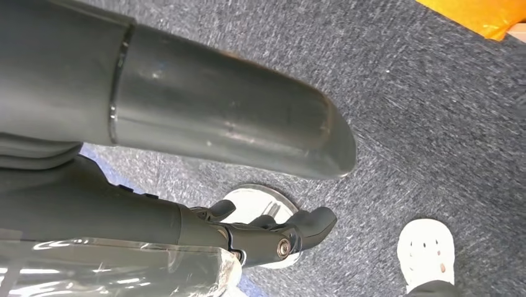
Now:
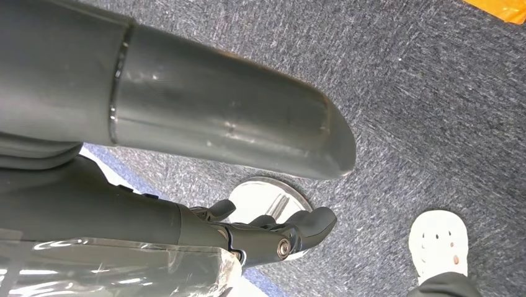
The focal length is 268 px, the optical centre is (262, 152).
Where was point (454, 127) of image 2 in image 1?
[440, 138]
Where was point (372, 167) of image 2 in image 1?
[361, 175]
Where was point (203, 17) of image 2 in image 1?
[197, 25]
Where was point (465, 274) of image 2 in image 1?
[452, 282]
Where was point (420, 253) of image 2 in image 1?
[408, 261]
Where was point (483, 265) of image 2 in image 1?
[469, 273]
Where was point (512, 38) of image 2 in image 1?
[492, 53]
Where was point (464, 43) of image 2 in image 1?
[448, 57]
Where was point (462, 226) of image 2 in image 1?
[448, 235]
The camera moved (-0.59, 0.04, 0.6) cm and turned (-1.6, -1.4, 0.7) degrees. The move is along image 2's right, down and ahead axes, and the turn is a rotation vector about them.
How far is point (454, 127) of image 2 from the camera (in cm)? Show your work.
Same point in image 1: (440, 138)
Lens distortion: small
With the camera's turn undone = (440, 138) rotated by (1.6, 1.4, -0.7) degrees = (450, 128)
Disparity in x = 450 - 454 = -4 px, too small to triangulate
Depth ≈ 55.4 cm
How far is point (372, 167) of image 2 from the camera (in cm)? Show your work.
Same point in image 1: (361, 175)
Lens distortion: small
With the camera's turn undone = (361, 175) rotated by (1.6, 1.4, -0.7) degrees = (369, 166)
Disparity in x = 369 - 372 = -3 px, too small to triangulate
Depth ≈ 67.5 cm
